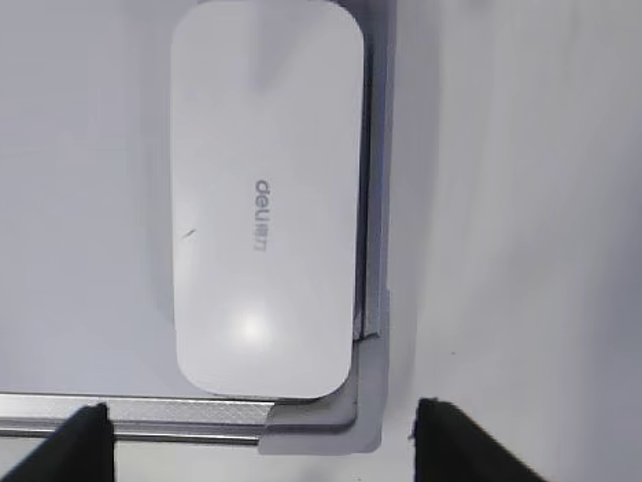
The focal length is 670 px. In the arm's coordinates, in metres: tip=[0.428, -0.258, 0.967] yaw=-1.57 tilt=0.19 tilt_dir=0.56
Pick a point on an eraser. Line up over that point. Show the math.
Eraser: at (268, 192)
Going straight down, the gripper lands at: (287, 297)
Gap right in the image ≈ -0.007 m
Gap up in the image ≈ 0.035 m
Image right, in the arm's axes = (cos(yaw), sin(yaw)) = (cos(-1.57), sin(-1.57)) = (0.001, -1.000)
Image up, in the arm's axes = (-sin(yaw), cos(yaw)) = (1.000, 0.001)
Move = gap right × image right + gap up × image up = -0.007 × (0.001, -1.000) + 0.035 × (1.000, 0.001) = (0.035, 0.007) m
Target = tip + move = (0.428, -0.258) + (0.035, 0.007) = (0.463, -0.251) m
Length of the move = √(0.035² + 0.007²) = 0.036 m
Lined up to begin with (within 0.02 m)? 0.036 ≥ 0.02, so no
